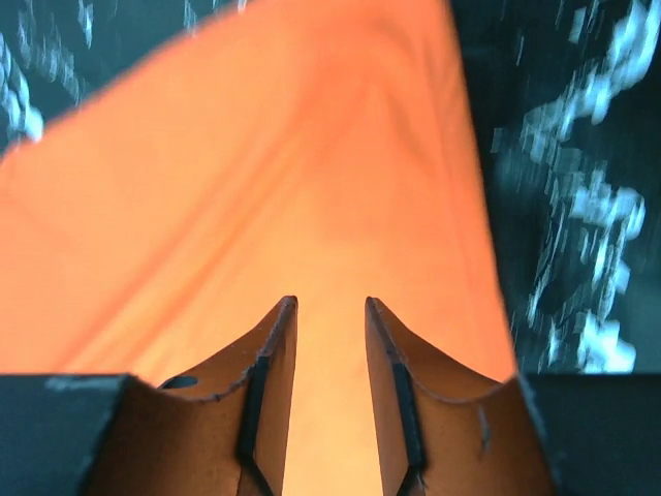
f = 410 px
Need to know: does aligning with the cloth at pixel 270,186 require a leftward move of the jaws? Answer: yes
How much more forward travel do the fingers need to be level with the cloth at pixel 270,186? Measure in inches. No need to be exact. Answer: 4 inches
